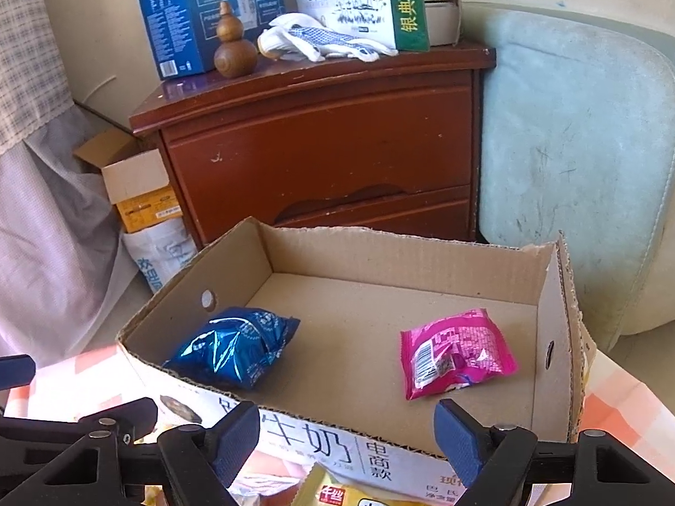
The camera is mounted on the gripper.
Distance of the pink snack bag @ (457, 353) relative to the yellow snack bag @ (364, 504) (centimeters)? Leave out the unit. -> 11
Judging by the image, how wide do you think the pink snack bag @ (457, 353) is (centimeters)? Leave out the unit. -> 5
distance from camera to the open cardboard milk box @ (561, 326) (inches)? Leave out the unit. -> 9
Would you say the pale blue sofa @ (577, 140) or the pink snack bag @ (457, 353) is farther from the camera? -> pale blue sofa
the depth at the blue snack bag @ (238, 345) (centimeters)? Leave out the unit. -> 26
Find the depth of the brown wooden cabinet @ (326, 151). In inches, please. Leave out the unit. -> 21
